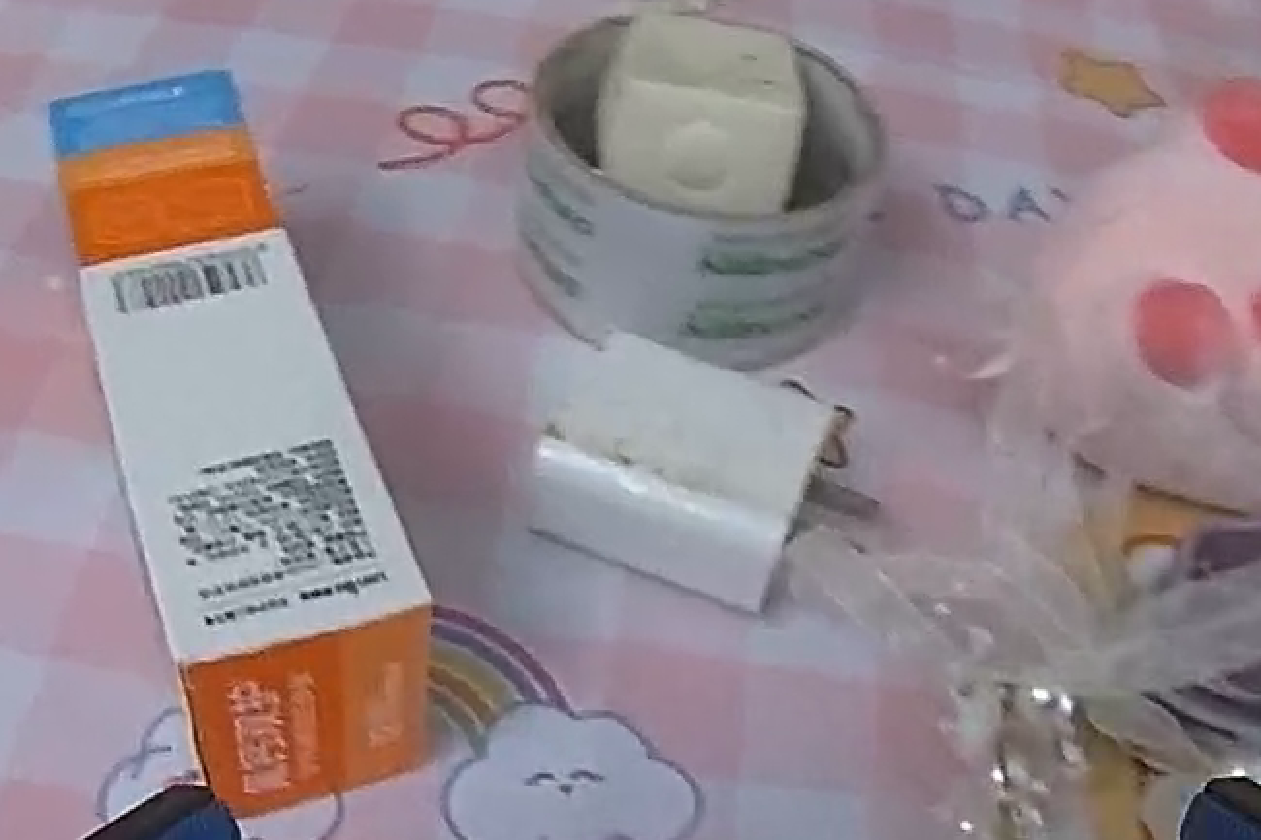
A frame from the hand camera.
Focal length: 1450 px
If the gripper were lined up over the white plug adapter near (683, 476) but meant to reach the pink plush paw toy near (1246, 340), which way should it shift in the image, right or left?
right
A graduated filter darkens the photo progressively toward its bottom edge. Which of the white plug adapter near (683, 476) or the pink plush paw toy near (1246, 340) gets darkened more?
the white plug adapter
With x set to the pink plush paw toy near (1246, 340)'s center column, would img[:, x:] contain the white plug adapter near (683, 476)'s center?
no
